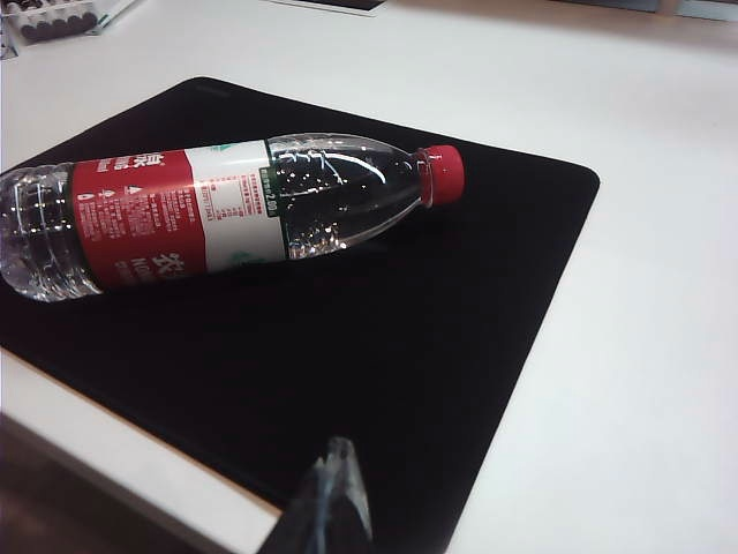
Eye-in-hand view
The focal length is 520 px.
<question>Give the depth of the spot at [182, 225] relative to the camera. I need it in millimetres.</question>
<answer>243</answer>
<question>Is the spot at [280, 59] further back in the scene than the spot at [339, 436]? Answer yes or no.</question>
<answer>Yes.</answer>
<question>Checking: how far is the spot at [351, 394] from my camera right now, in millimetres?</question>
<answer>223</answer>
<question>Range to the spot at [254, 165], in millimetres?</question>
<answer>253</answer>
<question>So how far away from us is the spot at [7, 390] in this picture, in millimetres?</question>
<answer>232</answer>
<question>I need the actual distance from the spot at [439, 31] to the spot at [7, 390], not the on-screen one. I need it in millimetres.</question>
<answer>516</answer>
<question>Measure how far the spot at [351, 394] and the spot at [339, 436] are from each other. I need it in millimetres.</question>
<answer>20</answer>
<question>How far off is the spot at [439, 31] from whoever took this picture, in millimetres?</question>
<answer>569</answer>
